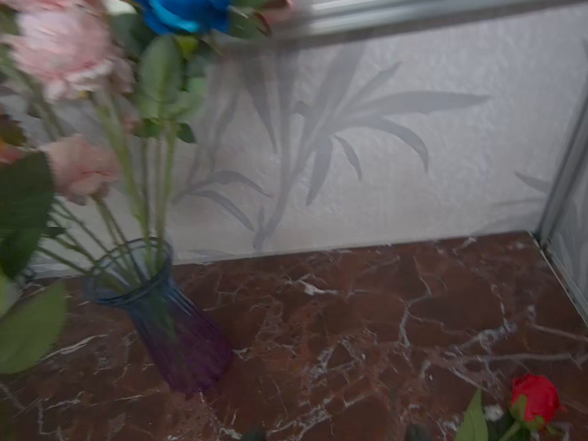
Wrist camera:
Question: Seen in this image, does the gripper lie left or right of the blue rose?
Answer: right

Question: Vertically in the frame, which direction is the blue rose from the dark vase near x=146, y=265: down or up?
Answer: up

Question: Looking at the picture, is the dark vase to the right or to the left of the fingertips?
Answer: left

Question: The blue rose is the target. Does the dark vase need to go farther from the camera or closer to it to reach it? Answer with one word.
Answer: closer

